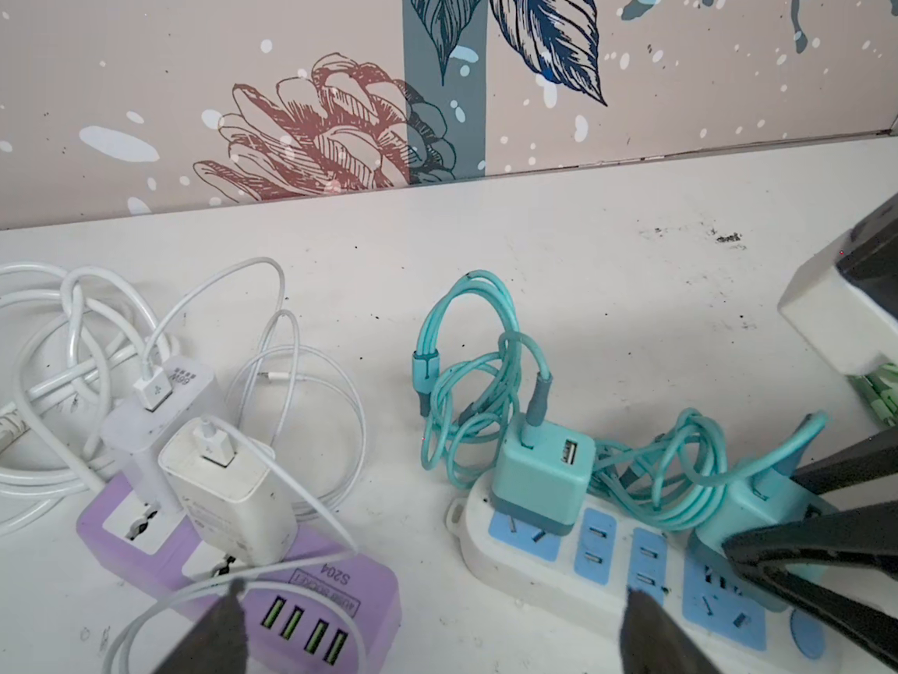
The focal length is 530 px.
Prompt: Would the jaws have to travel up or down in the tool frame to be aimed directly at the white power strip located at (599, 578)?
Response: down

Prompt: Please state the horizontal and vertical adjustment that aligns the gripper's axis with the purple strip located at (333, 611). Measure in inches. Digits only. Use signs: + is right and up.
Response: -1.6, -4.6

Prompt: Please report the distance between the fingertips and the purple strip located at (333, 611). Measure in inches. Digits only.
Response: 5.9

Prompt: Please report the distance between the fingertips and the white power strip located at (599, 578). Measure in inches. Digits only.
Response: 6.9

